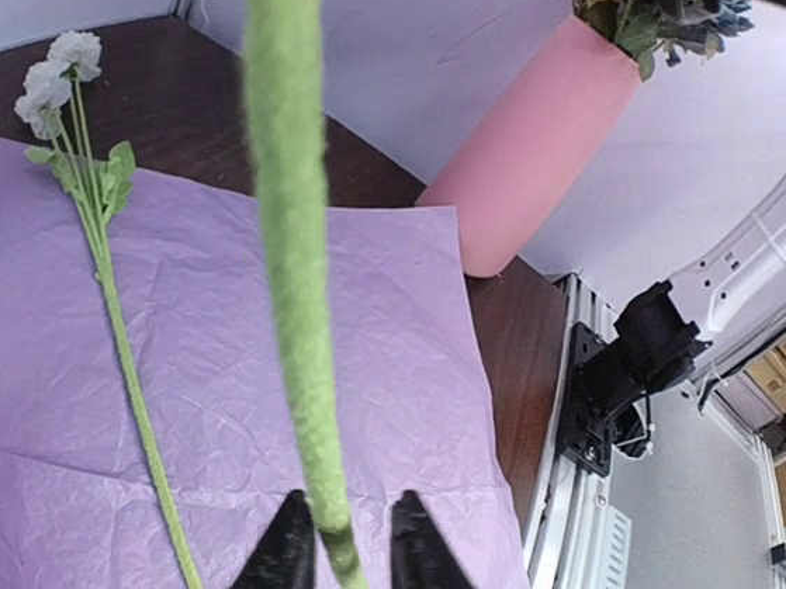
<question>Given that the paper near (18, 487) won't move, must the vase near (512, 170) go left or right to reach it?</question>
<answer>Left.</answer>
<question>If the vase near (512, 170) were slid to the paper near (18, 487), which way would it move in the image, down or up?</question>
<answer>Down.</answer>
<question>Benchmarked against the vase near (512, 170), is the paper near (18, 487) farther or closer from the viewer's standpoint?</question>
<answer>Closer.</answer>
